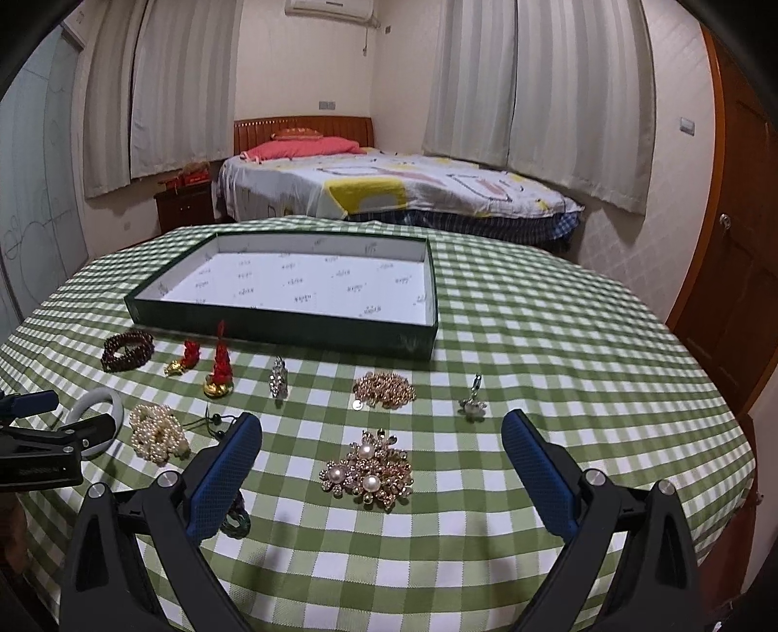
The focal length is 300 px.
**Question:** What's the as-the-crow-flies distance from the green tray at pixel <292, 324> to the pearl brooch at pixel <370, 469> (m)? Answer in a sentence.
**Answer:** The estimated distance from the pearl brooch at pixel <370, 469> to the green tray at pixel <292, 324> is 0.130 meters.

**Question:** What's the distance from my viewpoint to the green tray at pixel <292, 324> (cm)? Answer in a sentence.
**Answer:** The range from the camera to the green tray at pixel <292, 324> is 23.0 centimeters.

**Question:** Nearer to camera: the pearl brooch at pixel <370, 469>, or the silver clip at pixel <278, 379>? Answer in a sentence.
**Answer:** Of the pearl brooch at pixel <370, 469> and the silver clip at pixel <278, 379>, the shallower in depth is the pearl brooch.

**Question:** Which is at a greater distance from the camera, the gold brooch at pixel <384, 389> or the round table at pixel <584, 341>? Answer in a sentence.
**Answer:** Of the gold brooch at pixel <384, 389> and the round table at pixel <584, 341>, the one farther from the camera is the round table.

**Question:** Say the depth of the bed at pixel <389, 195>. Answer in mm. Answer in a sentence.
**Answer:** The camera sees the bed at pixel <389, 195> at a depth of 686 millimeters.

